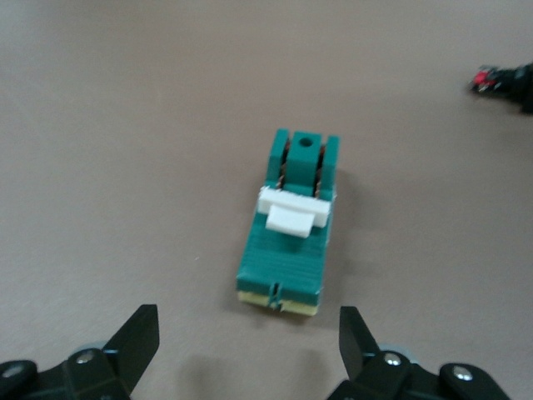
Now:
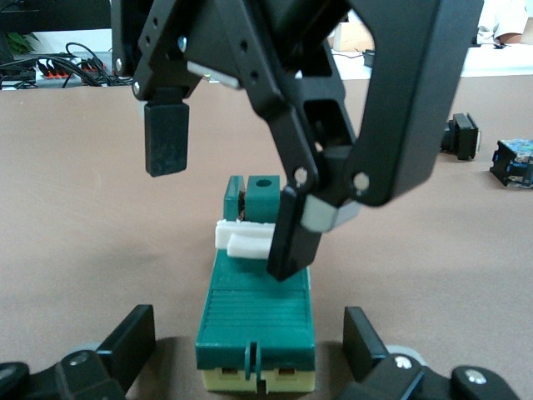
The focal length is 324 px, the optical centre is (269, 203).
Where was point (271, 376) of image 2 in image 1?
[286, 302]
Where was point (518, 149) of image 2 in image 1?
out of view
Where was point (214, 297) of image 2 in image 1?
[253, 243]
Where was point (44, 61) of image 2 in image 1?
out of view
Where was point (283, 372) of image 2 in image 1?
[295, 301]
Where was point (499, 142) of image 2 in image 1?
out of view
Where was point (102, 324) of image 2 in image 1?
[170, 237]
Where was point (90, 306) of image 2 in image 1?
[161, 221]
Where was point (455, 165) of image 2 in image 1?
[514, 120]
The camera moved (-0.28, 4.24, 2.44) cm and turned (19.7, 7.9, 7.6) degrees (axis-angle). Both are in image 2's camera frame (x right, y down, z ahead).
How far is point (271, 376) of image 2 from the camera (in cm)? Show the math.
Same point in image 1: (286, 302)
Lens distortion: small
Corrected for the turn = (286, 302) rotated by (-19.7, -7.9, -7.6) degrees = (264, 443)
Disparity in y = 443 - 376 = 67 px
Pixels from centre = 443 - 203 = 240 px
Depth = (focal length * move down - pixels from centre * move ahead) / disparity = (324 * 4.24 - 240 * 2.44) / 67 = (1373.76 - 585.6) / 67 = 788.16 / 67 = 11.8 cm
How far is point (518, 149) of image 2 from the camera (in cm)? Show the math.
Same point in image 1: out of view, so can't triangulate
Depth by eye: about 26.6 cm
